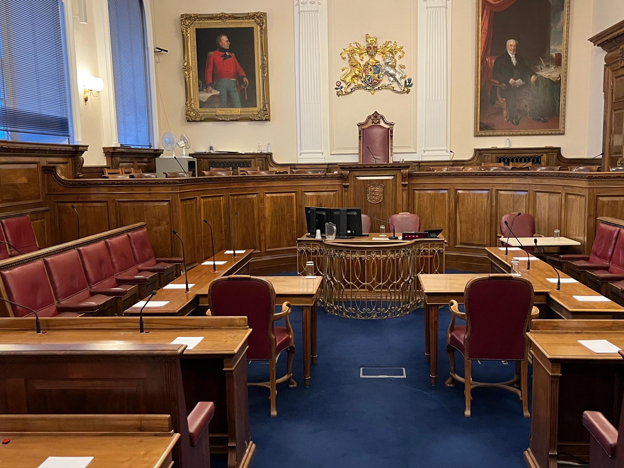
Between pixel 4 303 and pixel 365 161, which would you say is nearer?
pixel 4 303

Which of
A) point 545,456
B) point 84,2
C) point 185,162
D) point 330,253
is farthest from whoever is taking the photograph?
point 185,162

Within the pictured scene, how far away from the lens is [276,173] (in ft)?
30.9

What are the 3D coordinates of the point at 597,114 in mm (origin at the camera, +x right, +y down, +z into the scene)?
(5068, -2111, 9654)

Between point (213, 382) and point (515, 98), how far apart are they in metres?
9.17

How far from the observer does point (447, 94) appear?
10.5 meters

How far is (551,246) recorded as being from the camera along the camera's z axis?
651 centimetres

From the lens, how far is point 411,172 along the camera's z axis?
8636mm

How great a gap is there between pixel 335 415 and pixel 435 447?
2.42ft

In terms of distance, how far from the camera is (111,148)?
8.73 meters

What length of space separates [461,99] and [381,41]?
75.4 inches

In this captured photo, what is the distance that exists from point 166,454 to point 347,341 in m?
3.51

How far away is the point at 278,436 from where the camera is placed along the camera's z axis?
3.43m

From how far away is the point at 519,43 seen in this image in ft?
33.5

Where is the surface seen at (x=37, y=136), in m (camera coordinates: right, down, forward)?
(-3.61, -1.28, 7.34)

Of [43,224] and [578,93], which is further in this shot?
[578,93]

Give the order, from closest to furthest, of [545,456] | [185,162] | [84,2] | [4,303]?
[545,456] < [4,303] < [84,2] < [185,162]

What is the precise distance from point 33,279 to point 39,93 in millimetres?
4031

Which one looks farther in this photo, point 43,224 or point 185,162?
point 185,162

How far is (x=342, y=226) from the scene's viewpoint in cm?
626

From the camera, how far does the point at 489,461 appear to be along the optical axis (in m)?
3.04

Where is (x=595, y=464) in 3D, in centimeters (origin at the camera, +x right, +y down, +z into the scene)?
(127, 103, 244)

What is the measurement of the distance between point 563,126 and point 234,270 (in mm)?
7728
